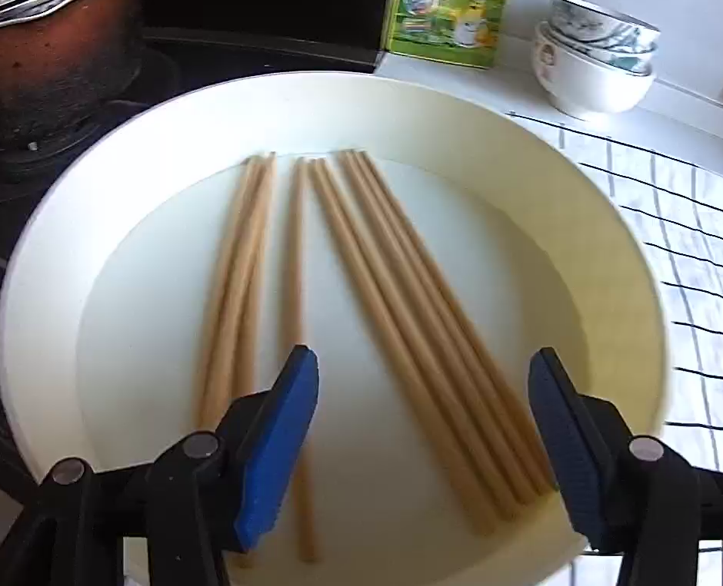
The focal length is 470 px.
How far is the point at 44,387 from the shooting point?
15.8 cm

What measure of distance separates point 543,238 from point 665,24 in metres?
0.40

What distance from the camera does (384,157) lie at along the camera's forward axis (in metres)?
0.30

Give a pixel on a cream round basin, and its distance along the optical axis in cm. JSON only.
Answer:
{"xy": [39, 305], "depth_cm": 17.3}

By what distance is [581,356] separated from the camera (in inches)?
8.74

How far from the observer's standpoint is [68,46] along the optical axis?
0.22 metres

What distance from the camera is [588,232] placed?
0.755ft

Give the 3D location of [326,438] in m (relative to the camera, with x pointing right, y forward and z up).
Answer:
(-0.016, 0.190, -0.061)

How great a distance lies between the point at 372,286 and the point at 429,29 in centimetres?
37.2

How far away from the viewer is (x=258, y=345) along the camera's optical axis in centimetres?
21.4

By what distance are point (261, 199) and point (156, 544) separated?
0.752 feet

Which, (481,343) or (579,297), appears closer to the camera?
(481,343)

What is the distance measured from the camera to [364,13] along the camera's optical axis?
431mm

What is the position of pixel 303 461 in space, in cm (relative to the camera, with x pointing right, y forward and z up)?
(-2.5, 18.3, -6.9)

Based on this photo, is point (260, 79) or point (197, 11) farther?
point (197, 11)

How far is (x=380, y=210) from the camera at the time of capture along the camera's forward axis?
0.27 m

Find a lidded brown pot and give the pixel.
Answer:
(33, 60)

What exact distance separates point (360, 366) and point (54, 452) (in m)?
0.14

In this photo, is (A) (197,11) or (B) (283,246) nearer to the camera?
(B) (283,246)
